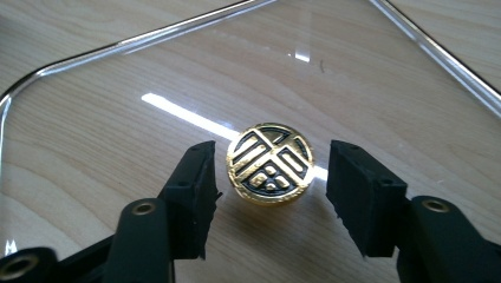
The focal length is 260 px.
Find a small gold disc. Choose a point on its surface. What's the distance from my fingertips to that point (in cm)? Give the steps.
Where the fingertips would meet: pixel (270, 156), depth ≈ 11.2 cm
Small gold disc: pixel (269, 155), depth ≈ 9.5 cm
Forward = object depth - fingertip depth = 9.5 - 11.2 = -1.7 cm
Right of the fingertips ≈ -0.2 cm
Down from the fingertips ≈ -0.1 cm
Straight-line distance = sqrt(forward^2 + right^2 + down^2) = sqrt((-1.7)^2 + (-0.2)^2 + (-0.1)^2) = 1.7 cm
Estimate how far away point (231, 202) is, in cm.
11.7
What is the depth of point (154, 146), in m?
0.132
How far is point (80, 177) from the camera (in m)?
0.125
